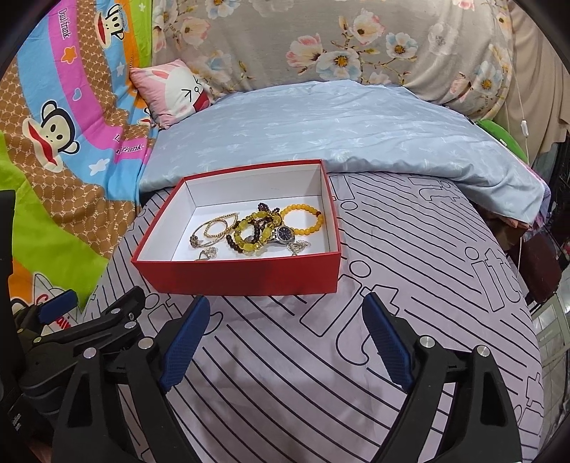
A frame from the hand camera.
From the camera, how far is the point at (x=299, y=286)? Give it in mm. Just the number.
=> 221
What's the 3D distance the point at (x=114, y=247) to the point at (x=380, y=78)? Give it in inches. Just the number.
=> 50.1
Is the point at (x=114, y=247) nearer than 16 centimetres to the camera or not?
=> No.
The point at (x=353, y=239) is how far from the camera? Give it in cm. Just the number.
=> 27.9
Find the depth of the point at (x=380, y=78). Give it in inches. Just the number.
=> 32.4
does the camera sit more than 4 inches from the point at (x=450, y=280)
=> Yes.
